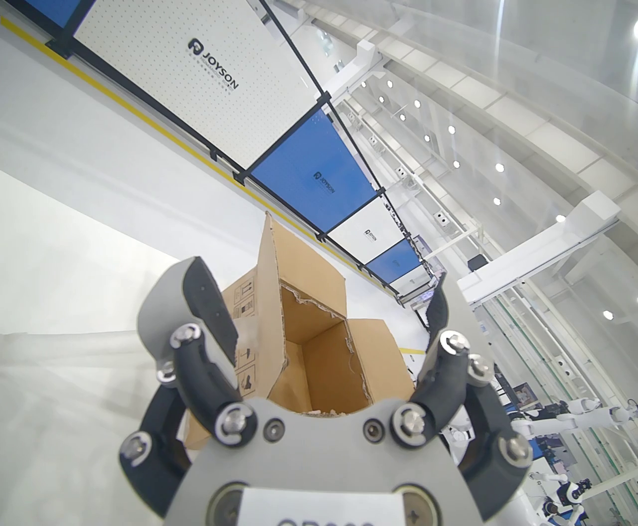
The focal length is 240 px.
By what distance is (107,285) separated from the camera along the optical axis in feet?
1.15

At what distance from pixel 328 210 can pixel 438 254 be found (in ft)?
13.97

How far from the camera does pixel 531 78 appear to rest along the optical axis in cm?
401.5

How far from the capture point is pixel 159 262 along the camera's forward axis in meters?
0.45

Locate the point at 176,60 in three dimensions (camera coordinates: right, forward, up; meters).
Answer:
(-1.016, 1.535, 1.402)

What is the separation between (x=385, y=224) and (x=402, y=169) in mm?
3715

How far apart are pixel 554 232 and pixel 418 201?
3036 millimetres

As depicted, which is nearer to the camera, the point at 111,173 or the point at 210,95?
the point at 111,173

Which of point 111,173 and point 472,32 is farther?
point 472,32

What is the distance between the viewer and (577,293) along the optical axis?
5.40 meters

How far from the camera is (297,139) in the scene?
2262 mm

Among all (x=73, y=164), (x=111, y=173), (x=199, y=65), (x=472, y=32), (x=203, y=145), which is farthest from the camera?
(x=472, y=32)

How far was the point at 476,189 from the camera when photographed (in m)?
6.41

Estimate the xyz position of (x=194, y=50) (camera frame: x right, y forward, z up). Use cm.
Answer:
(-89.0, 152.6, 146.1)

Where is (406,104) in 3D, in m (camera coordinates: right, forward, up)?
(2.381, 6.659, 4.549)

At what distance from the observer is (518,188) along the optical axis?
5.47 m

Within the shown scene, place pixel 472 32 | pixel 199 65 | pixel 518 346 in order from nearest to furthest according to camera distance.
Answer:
pixel 199 65, pixel 472 32, pixel 518 346

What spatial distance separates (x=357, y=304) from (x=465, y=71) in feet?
19.41

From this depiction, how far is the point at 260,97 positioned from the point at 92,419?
2.25 metres

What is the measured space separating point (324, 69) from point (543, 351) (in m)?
9.07

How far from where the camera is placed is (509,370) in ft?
19.29

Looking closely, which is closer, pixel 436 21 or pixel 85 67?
pixel 85 67

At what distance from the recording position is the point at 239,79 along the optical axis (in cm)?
174.8
